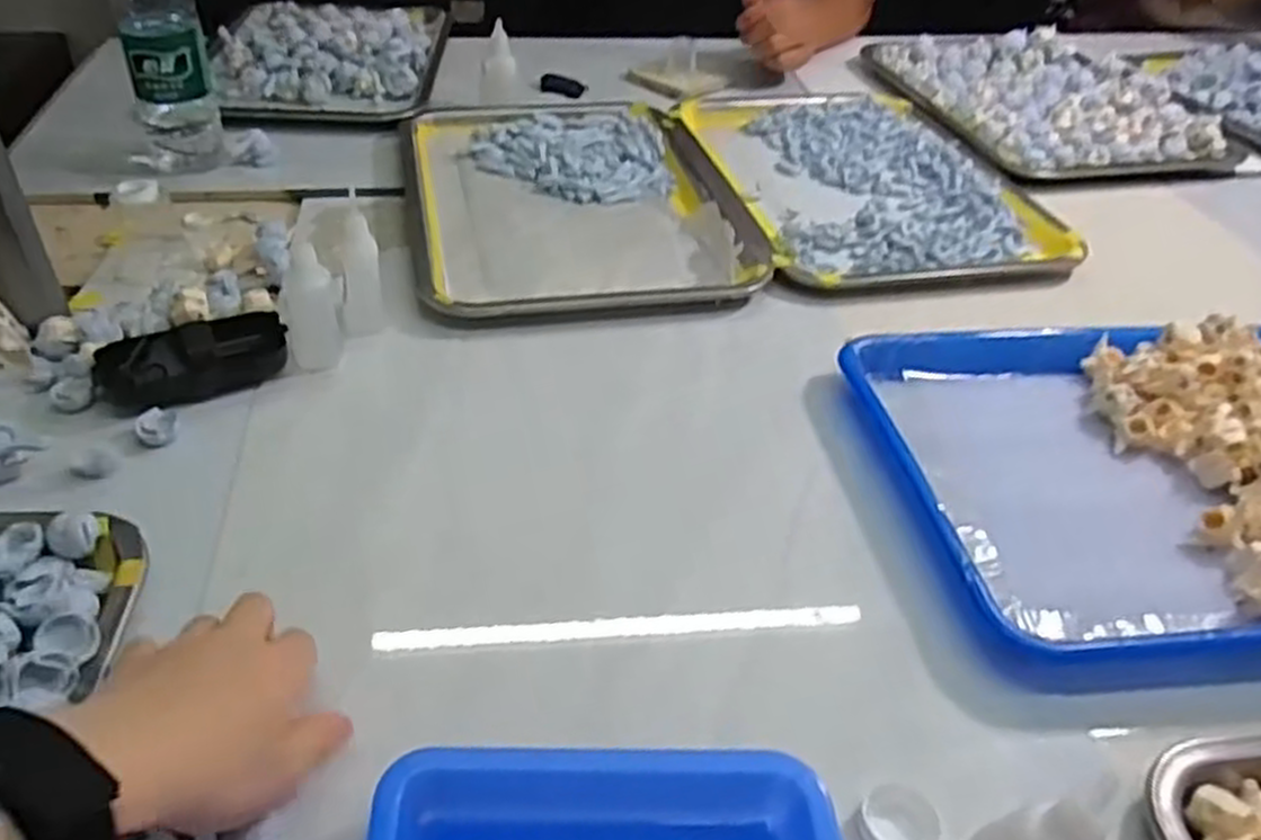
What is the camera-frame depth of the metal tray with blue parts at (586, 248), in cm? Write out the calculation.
Edge pixels: (407, 237), (751, 215)
True size parallel to the image plane ~ 29.7 cm
Size in pixels = sqrt((751 - 407)**2 + (237 - 215)**2) = 345 px
Focal length ~ 870 px
Distance = focal length * true size / size in pixels = 870 * 29.7 / 345 = 74.9 cm
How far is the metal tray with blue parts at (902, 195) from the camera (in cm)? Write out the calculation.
Edge pixels: (671, 112), (1087, 254)
True size parallel to the image plane ~ 39.9 cm
Size in pixels = sqrt((1087 - 671)**2 + (254 - 112)**2) = 440 px
Distance = focal length * true size / size in pixels = 870 * 39.9 / 440 = 78.9 cm
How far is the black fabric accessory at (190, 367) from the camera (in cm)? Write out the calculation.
Edge pixels: (94, 385), (286, 338)
True size parallel to the image plane ~ 12.3 cm
Size in pixels = sqrt((286 - 94)**2 + (385 - 338)**2) = 198 px
Distance = focal length * true size / size in pixels = 870 * 12.3 / 198 = 54.0 cm
